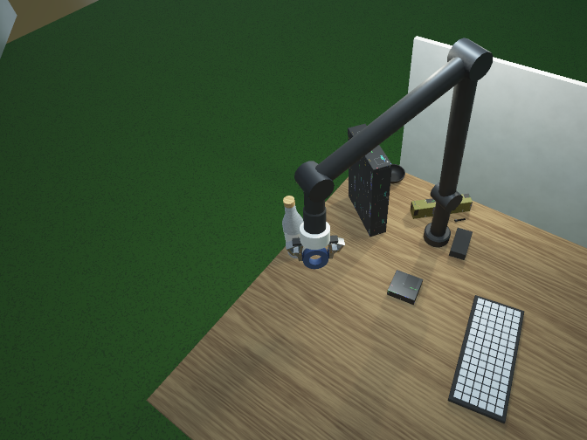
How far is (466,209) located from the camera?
1338 mm

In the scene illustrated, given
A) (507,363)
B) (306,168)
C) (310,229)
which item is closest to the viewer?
(306,168)

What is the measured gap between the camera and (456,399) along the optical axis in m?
0.98

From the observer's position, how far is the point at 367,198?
1232 millimetres

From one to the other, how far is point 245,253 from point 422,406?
1.64 m

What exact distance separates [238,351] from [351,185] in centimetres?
60.1

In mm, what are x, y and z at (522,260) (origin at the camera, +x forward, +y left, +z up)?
(1209, -671, -119)

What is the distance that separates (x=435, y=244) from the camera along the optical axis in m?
1.26

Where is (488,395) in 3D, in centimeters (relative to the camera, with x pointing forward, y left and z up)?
(97.7, -45.8, -41.3)

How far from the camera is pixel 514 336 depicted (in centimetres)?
105.7

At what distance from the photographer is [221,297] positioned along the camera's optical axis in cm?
234.6

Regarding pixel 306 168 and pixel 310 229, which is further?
pixel 310 229

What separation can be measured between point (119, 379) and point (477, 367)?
5.668 ft

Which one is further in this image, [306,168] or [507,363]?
[507,363]

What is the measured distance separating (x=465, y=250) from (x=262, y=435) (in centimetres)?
73.3

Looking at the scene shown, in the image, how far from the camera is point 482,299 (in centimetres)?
112.8

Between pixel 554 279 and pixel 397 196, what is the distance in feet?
1.73

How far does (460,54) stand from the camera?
80.8 cm

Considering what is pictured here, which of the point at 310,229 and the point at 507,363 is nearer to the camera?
the point at 310,229

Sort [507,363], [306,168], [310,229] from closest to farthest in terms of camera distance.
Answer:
[306,168] → [310,229] → [507,363]

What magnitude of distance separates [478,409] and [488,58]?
768mm

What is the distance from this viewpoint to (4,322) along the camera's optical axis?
2.40 m

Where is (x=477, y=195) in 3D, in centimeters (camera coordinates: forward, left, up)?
(177.1, -78.1, 10.2)
